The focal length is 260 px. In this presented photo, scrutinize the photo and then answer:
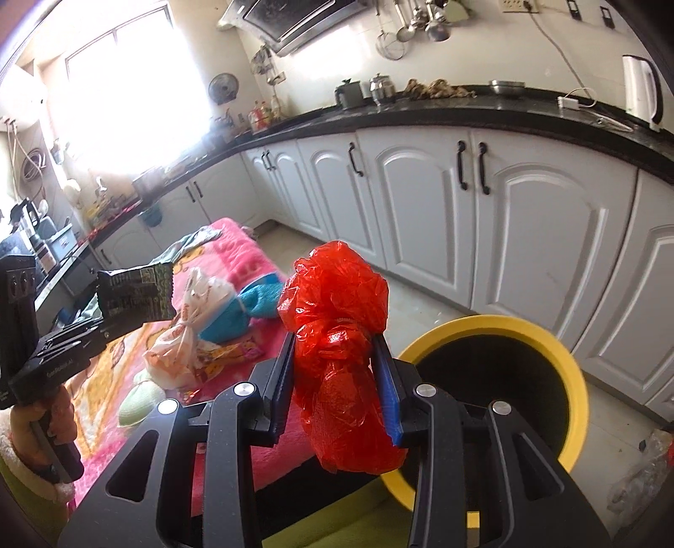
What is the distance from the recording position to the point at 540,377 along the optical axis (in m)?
0.252

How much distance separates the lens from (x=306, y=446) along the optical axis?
0.215 metres

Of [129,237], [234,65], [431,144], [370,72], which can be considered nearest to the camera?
[431,144]

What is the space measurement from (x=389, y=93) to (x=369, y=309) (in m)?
1.094

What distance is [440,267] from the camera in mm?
812

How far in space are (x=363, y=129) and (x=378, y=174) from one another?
15.5 cm

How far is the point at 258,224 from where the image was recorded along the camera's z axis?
191.4 centimetres

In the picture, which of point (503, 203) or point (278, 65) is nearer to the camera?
point (503, 203)

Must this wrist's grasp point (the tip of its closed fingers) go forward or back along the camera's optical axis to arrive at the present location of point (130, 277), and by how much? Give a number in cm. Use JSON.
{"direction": "forward", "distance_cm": 3.6}

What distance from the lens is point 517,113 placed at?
1.042 ft

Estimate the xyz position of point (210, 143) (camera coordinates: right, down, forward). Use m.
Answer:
(-1.080, -1.156, 1.832)

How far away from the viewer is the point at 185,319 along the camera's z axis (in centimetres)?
29.5

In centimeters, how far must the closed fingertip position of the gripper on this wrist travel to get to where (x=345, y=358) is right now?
3.1

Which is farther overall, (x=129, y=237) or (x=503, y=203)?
(x=129, y=237)

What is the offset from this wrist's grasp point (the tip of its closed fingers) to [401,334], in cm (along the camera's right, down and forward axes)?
(25.1, 18.3, 81.5)

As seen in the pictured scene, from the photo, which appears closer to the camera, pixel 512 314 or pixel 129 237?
pixel 512 314

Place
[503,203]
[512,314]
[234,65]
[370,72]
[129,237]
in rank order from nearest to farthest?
1. [503,203]
2. [512,314]
3. [370,72]
4. [129,237]
5. [234,65]

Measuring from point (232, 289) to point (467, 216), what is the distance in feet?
1.916

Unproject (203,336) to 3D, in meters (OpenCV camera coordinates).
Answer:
(-0.186, 0.084, 0.326)

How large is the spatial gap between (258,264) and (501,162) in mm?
559

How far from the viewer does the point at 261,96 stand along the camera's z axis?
74.92 inches

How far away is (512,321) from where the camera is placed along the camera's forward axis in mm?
289

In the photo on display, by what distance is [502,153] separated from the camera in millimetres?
418

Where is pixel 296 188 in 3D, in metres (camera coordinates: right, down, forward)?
(-0.207, -0.474, 1.315)

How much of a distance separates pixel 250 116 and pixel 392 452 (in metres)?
2.331

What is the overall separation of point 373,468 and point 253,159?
1.765 m

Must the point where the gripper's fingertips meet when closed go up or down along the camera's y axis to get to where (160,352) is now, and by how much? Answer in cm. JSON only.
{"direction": "down", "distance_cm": 4.9}
